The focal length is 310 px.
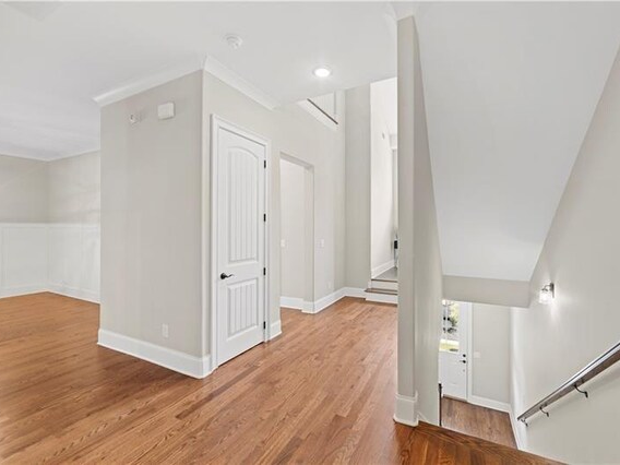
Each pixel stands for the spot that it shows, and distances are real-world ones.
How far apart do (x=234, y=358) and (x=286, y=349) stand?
57 cm

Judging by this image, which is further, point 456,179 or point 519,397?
point 519,397

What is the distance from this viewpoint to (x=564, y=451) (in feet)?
8.21

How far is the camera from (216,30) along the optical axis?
244 centimetres

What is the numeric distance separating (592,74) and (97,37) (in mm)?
3674

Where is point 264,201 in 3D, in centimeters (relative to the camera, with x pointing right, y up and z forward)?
(-52, 36, 368)

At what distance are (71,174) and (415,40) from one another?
22.5 ft

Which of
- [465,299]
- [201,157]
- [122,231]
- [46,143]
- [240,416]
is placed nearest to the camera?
[240,416]

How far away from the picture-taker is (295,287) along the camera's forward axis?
5353 mm

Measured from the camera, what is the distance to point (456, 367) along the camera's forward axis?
22.3 ft

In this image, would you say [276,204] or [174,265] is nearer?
[174,265]

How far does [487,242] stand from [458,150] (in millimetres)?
1584

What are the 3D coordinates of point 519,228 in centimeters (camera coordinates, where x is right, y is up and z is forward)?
(242, 4, 349)

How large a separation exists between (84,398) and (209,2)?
3105mm

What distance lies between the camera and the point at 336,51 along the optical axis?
2.64 metres

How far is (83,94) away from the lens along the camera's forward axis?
361 cm

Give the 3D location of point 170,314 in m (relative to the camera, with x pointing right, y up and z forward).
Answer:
(-1.34, -0.80, 3.08)

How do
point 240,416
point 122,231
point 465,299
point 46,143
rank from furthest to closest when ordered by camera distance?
point 46,143 → point 465,299 → point 122,231 → point 240,416

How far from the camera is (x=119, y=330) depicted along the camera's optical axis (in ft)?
11.6

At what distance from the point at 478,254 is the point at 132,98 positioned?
4614 millimetres

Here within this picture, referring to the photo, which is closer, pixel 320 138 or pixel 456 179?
pixel 456 179

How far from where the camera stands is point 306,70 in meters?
2.99

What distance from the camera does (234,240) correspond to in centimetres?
325
